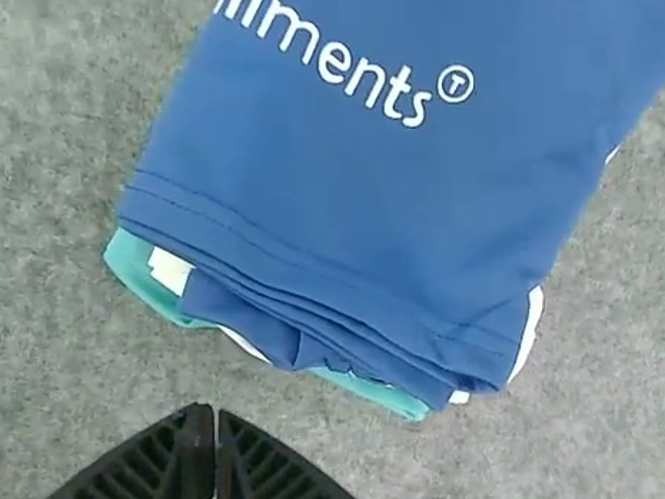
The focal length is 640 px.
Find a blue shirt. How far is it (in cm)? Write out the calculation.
Pixel: (404, 206)
Endpoints: (196, 41), (571, 232)
Size in the image = sqrt((571 - 196)^2 + (232 - 41)^2) = 421 px
Physical size ≈ 14.5 cm
Depth = focal length * physical size / size in the image = 640 * 14.5 / 421 = 22.0 cm
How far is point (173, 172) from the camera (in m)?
0.213
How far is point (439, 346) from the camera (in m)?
0.220
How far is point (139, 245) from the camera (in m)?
0.238
